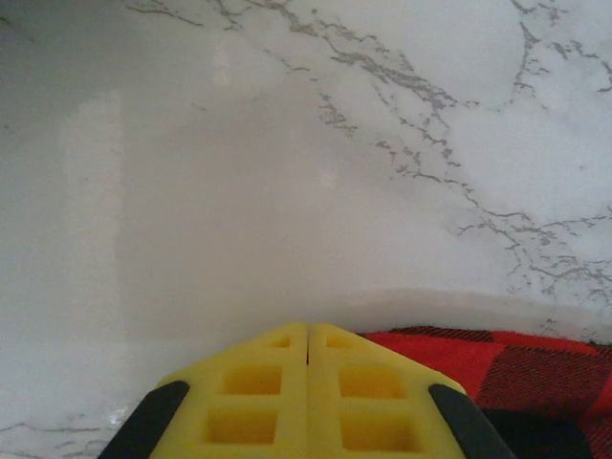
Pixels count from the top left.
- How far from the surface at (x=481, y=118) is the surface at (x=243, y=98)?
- about 2.5 inches
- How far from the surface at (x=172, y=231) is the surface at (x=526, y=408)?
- about 4.6 inches
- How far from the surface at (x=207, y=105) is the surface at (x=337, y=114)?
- about 1.2 inches
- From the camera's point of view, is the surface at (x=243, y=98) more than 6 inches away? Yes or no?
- no
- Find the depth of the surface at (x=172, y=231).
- about 3.5 inches
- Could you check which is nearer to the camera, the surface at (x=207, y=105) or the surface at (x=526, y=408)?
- the surface at (x=207, y=105)
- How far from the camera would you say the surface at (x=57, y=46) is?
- about 3.0 inches
